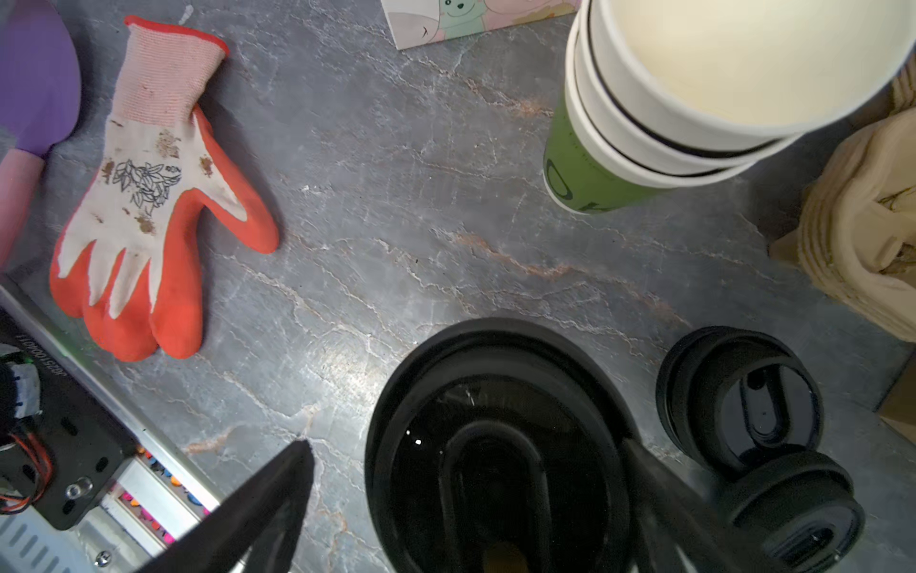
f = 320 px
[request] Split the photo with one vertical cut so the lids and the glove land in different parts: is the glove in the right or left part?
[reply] Left.
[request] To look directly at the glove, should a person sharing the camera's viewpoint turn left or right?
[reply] Left.
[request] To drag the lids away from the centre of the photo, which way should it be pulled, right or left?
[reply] Right.
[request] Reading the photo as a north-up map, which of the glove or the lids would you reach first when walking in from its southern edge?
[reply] The lids.
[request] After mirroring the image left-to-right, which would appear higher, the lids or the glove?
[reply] The glove.
